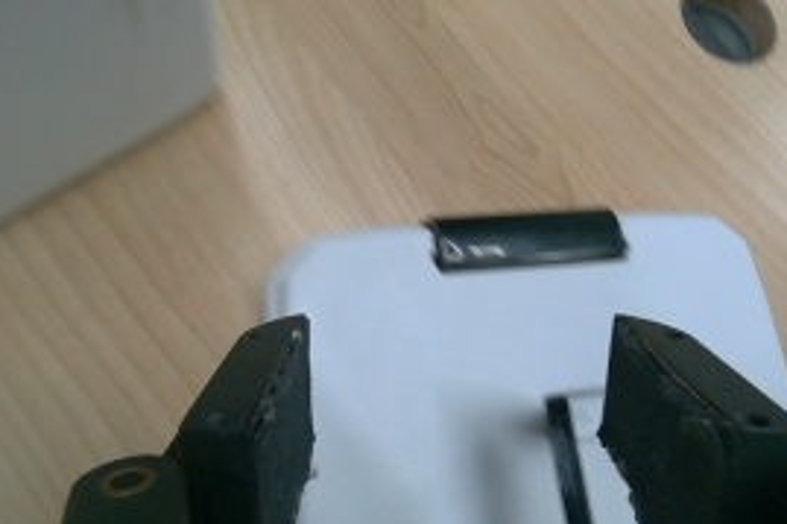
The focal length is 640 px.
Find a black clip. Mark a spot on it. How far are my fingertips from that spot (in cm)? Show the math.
Where the fingertips would meet: at (455, 376), depth ~ 11.2 cm
Black clip: at (531, 241), depth ~ 21.9 cm
Ahead = object depth - fingertip depth = 21.9 - 11.2 = 10.7 cm
Right of the fingertips ~ 3.5 cm
Down from the fingertips ~ -3.8 cm
Distance = sqrt(ahead**2 + right**2 + down**2) = sqrt(10.7**2 + 3.5**2 + (-3.8)**2) = 11.9 cm
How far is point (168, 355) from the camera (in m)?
0.217
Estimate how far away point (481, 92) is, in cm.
26.6
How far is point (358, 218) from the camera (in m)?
0.242
